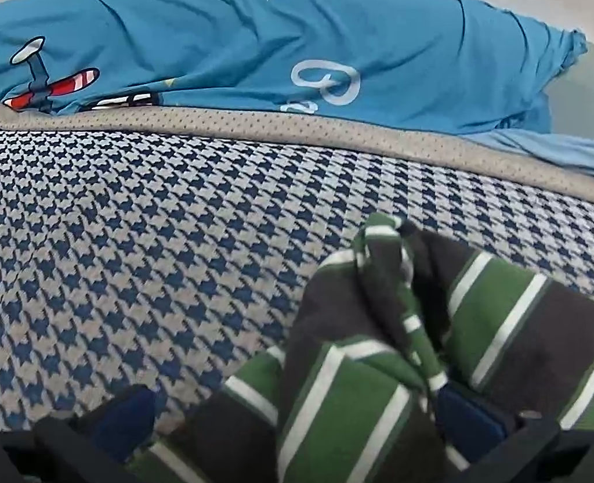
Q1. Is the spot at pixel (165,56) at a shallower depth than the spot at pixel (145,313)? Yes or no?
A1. No

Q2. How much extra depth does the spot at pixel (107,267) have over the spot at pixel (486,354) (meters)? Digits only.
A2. 0.112

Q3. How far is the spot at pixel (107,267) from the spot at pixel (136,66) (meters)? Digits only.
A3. 0.286

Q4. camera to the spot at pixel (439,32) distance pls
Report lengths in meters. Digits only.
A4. 0.395

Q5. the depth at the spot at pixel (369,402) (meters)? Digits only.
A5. 0.151

